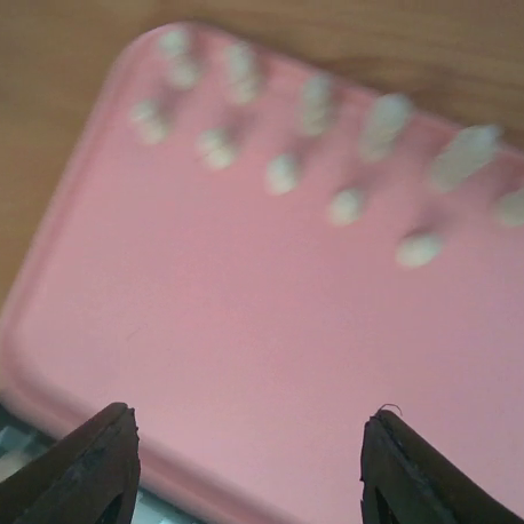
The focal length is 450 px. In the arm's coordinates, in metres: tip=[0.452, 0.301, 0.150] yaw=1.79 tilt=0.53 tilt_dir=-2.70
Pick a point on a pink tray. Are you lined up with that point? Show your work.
Pink tray: pixel (185, 294)
Spot straight below the gripper: (289, 358)
Offset right in the image ≈ -0.054 m
Offset up in the image ≈ 0.033 m
Image right, in the arm's axes = (cos(yaw), sin(yaw)) = (cos(1.79), sin(1.79)) = (-0.217, 0.976)
Image up, in the arm's axes = (-sin(yaw), cos(yaw)) = (-0.976, -0.217)
Move = offset right × image right + offset up × image up = -0.054 × (-0.217, 0.976) + 0.033 × (-0.976, -0.217) = (-0.020, -0.060) m
New position = tip + move = (0.452, 0.301) + (-0.020, -0.060) = (0.432, 0.241) m
Distance to move = √((-0.020)² + (-0.060)²) = 0.063 m
Lined up (within 0.02 m)? 0.063 ≥ 0.02, so no
